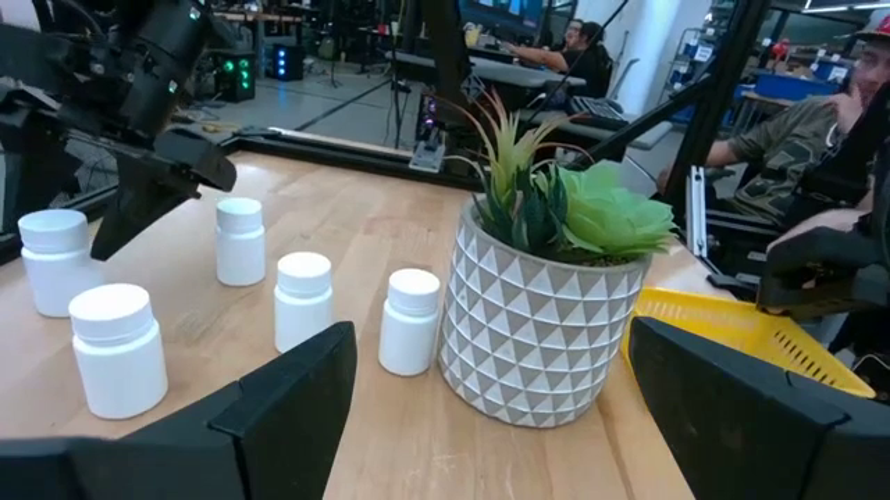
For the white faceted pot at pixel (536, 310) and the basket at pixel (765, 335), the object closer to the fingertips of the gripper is the white faceted pot.
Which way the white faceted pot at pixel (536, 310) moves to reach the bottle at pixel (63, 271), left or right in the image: left.
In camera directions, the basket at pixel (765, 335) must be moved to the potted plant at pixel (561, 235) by 0.208 m to the left, 0.080 m up and 0.127 m back.
